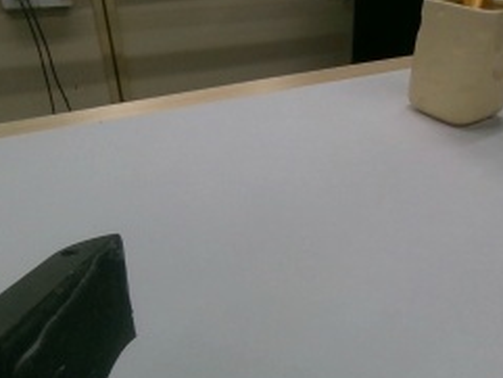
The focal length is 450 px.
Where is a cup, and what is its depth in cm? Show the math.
Location: (470, 38)
Endpoints: (456, 125), (478, 10)
Apparent size = √((478 - 456)² + (125 - 10)²) = 117 px
Physical size ≈ 10.3 cm
Depth = focal length × physical size / apparent size = 450 × 10.3 / 117 = 39.6 cm
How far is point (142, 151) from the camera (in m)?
0.383
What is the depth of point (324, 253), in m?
0.281
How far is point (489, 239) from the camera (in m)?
0.299
